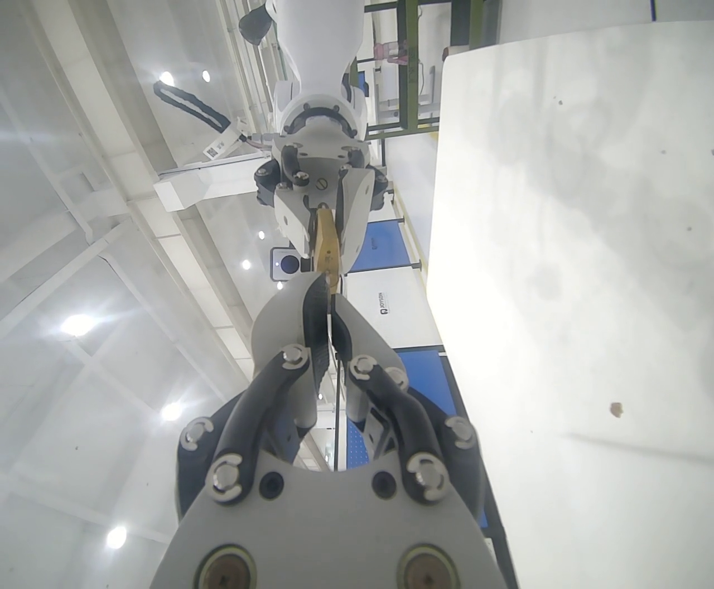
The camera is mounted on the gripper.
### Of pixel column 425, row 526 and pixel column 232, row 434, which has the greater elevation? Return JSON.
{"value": "pixel column 232, row 434"}

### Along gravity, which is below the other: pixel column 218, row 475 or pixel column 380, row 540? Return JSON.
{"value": "pixel column 380, row 540"}

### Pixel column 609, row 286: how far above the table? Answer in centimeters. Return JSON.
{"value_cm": 0.0}

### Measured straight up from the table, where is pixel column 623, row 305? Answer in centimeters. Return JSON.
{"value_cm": 0.0}

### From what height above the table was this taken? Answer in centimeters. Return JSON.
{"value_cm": 19.1}

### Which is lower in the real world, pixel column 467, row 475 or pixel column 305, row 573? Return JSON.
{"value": "pixel column 467, row 475"}

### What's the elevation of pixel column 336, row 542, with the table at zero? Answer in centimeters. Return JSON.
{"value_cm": 20.0}

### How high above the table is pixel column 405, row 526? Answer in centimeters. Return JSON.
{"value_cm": 18.6}

